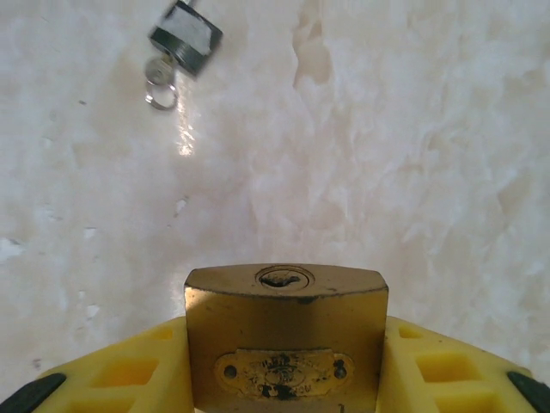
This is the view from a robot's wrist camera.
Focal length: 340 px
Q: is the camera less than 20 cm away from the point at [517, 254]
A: no
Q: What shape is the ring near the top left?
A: Round, like a loop
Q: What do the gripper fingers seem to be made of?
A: They seem to be made of yellow plastic.
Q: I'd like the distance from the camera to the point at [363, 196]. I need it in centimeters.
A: Close to 23.9 cm.
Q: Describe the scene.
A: Two yellow gripper fingers hold a worn, gold-coloured padlock with a keyhole facing up. Below is a pale, glossy, marbled surface. A smaller dark padlock with a key and a ring lies on it near the top left.
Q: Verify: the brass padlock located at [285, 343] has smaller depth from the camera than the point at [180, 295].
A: yes
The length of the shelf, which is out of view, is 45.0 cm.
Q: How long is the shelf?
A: The shelf is 45.0 cm long.
